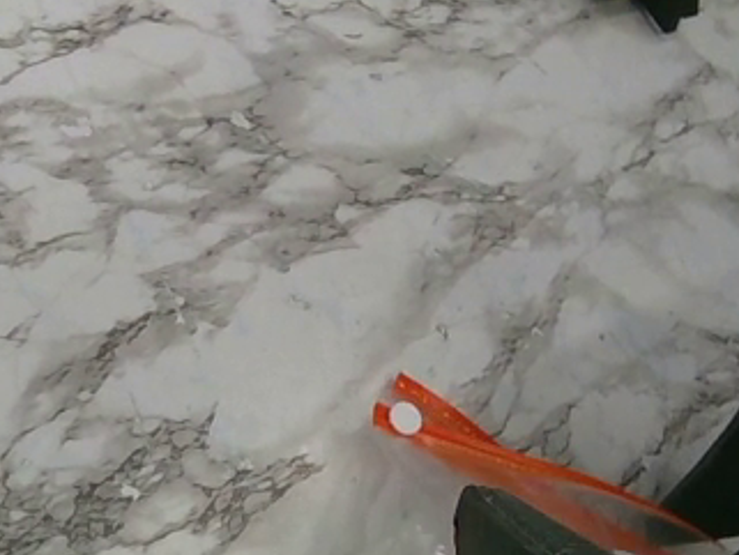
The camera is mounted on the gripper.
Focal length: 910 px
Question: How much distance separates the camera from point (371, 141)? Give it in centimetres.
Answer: It's 51.0 centimetres away.

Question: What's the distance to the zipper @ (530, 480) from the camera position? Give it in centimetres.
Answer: Looks like 45.5 centimetres.

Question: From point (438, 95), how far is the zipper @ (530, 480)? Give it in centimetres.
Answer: Roughly 22.5 centimetres in a straight line.

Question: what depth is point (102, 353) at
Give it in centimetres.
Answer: Around 39.7 centimetres.

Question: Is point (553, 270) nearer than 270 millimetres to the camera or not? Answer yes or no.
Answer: no

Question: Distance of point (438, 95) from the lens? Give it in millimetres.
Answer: About 543 millimetres.

